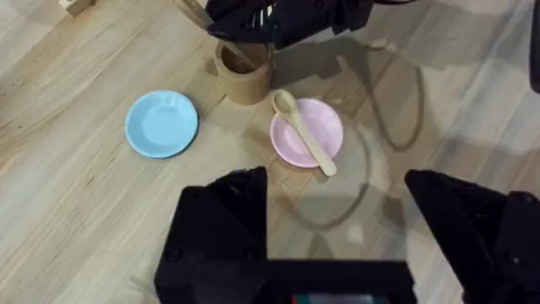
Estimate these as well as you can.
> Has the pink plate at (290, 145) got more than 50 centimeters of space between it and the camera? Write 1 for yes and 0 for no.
0
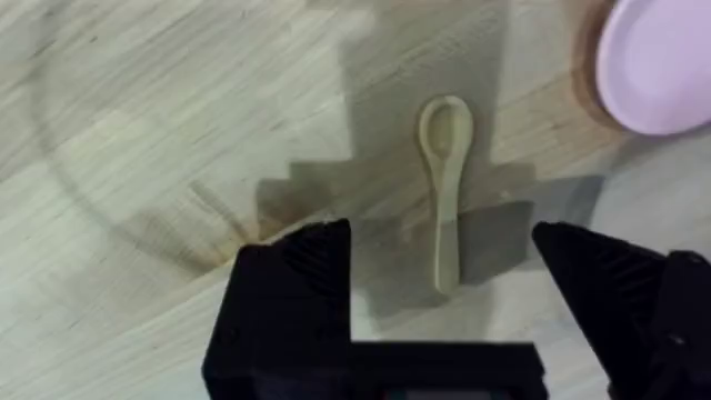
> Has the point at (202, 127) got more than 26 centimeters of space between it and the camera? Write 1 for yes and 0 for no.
0
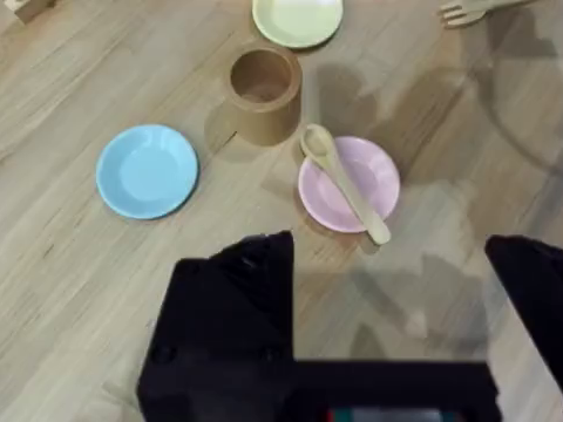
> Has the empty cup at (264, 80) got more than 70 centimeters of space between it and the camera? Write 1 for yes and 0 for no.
0
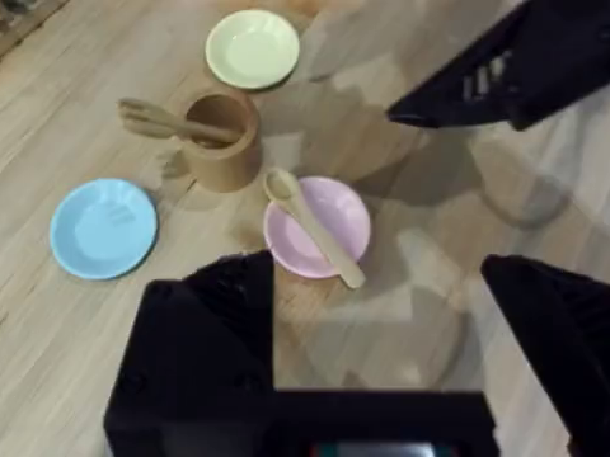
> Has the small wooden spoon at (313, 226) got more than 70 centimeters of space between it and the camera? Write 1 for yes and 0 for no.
0
